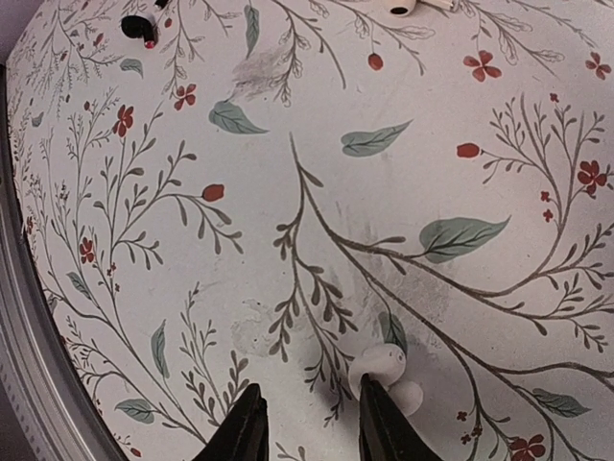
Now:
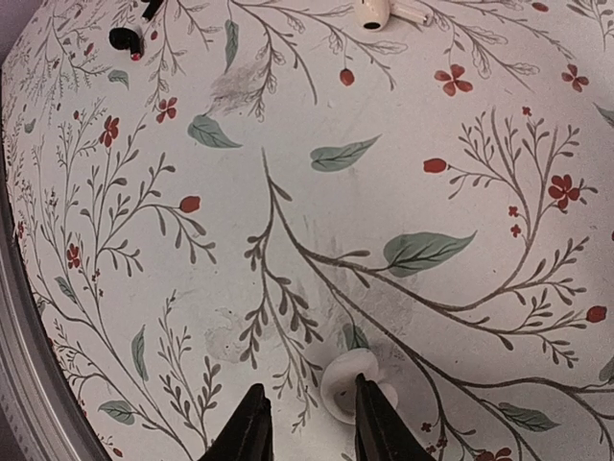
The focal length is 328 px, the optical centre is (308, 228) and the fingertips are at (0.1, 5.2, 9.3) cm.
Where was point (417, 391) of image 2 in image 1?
[453, 379]
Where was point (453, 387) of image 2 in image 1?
[489, 374]
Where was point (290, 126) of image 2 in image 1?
[318, 111]
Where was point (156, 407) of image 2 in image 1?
[178, 405]
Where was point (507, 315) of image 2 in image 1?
[541, 300]
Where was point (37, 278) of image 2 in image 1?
[48, 274]
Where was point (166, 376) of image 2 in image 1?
[189, 372]
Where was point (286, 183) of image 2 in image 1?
[316, 169]
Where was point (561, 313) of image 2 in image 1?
[592, 298]
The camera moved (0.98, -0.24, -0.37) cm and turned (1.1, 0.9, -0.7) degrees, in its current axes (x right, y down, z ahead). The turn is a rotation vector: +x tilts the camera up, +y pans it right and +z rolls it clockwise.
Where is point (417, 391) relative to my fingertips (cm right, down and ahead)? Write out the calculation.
Same point in image 1: (453, 379)
Lens distortion: too large to triangulate
Estimated depth ≈ 10.1 cm
Right of the camera ≈ 3.8 cm
Down from the camera ≈ 5.7 cm
Offset = (right, down, depth) - fingertips = (3.8, 5.7, 10.1) - (0.1, 5.2, 9.3) = (3.7, 0.5, 0.8) cm
Between the fingers? maybe
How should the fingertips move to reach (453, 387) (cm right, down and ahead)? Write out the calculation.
Same point in image 1: (489, 374)
Lens distortion: too large to triangulate
Estimated depth ≈ 9.7 cm
Right of the camera ≈ 5.0 cm
Down from the camera ≈ 5.5 cm
Offset = (right, down, depth) - fingertips = (5.0, 5.5, 9.7) - (0.1, 5.2, 9.3) = (4.9, 0.3, 0.4) cm
Between the fingers? maybe
